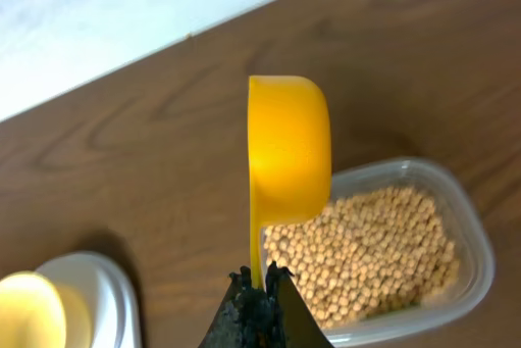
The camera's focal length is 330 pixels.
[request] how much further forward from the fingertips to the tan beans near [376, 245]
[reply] 5.9 inches
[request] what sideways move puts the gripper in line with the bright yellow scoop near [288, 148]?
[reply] 0.4 inches right
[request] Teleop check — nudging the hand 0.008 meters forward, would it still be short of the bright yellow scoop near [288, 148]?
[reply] yes
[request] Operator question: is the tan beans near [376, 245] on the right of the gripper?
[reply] yes
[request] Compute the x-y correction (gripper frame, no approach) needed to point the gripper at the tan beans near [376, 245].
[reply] 3.9 inches right, 3.4 inches down
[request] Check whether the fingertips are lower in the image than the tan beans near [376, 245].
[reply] yes
